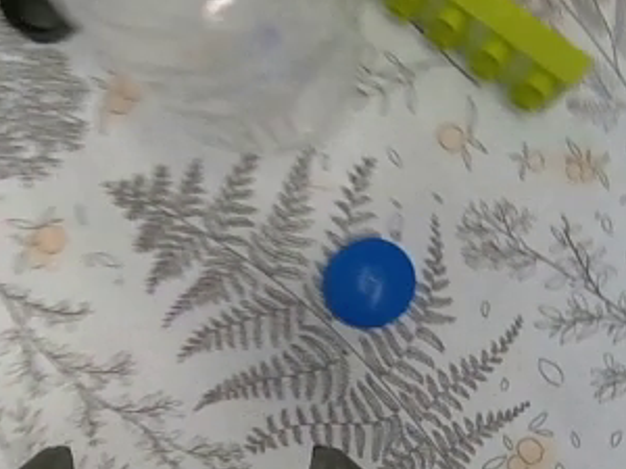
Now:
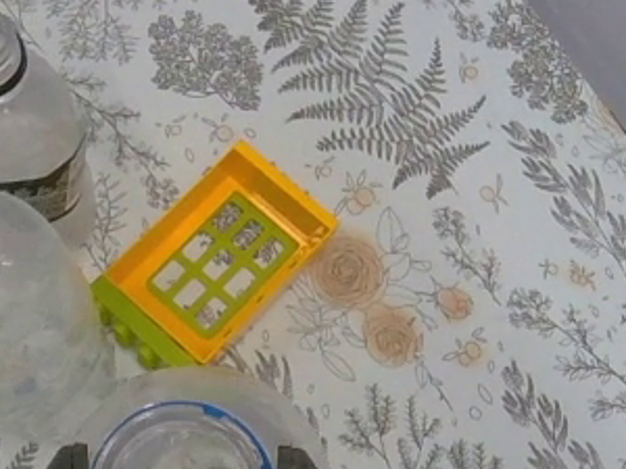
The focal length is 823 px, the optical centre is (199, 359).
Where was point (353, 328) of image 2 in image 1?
out of view
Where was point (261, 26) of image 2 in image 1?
out of view
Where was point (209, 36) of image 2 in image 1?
out of view
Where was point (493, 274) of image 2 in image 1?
out of view
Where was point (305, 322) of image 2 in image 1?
out of view
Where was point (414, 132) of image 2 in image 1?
out of view
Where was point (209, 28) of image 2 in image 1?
out of view
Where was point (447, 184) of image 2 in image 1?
out of view
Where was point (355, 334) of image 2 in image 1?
out of view
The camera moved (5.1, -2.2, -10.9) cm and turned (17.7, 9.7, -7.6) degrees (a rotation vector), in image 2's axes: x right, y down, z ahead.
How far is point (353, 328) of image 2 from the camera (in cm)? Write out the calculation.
Match in image 1: out of view, so can't triangulate
Depth by eye ≈ 41.3 cm
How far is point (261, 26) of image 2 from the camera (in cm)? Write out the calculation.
Match in image 1: out of view, so can't triangulate
Depth by eye ≈ 45.3 cm
